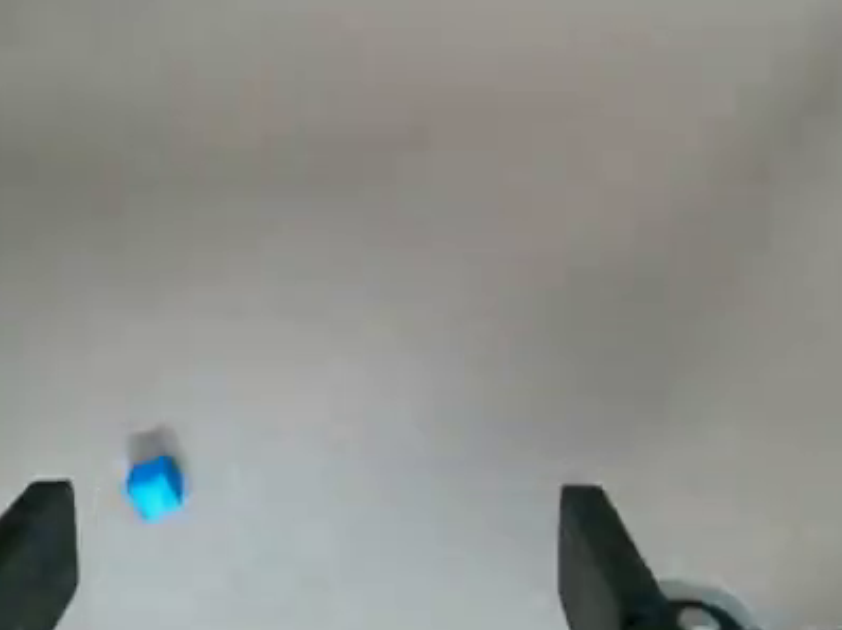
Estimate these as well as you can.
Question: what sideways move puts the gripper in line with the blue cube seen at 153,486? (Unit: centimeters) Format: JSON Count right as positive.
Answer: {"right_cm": -9.6}

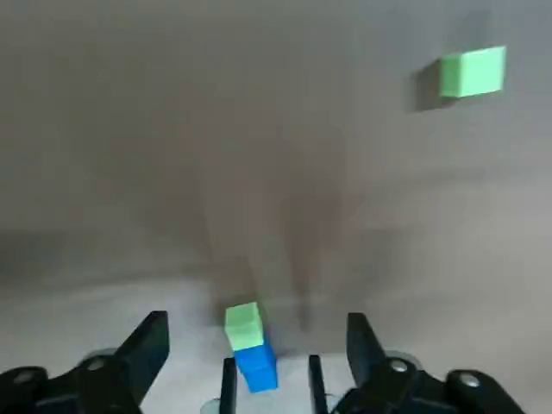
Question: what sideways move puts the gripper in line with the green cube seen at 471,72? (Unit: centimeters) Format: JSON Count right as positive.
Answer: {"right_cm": 10.3}

